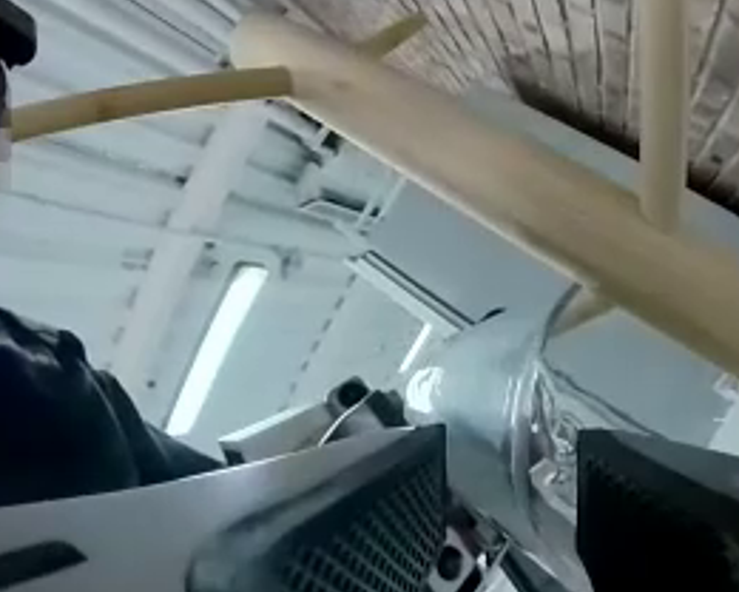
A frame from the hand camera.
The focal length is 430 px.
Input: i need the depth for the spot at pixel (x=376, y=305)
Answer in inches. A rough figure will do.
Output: About 176 inches
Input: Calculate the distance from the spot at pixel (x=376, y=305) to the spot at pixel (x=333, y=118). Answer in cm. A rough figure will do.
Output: About 436 centimetres
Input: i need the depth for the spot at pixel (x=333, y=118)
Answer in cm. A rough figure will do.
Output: About 10 centimetres
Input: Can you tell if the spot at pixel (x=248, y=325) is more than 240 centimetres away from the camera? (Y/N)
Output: Y
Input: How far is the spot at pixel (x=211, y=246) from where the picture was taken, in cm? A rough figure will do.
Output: About 261 centimetres
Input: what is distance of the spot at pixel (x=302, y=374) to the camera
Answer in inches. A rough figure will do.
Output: About 171 inches
